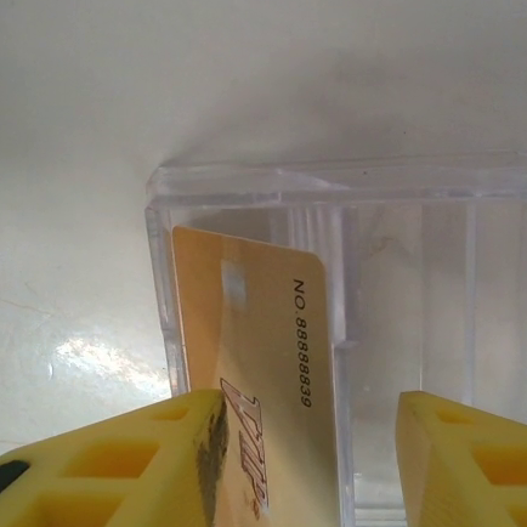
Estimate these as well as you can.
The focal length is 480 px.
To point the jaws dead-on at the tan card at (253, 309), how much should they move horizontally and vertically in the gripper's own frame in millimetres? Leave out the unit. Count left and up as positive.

(12, 18)

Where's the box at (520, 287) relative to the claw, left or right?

right

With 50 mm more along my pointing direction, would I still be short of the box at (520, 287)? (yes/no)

no

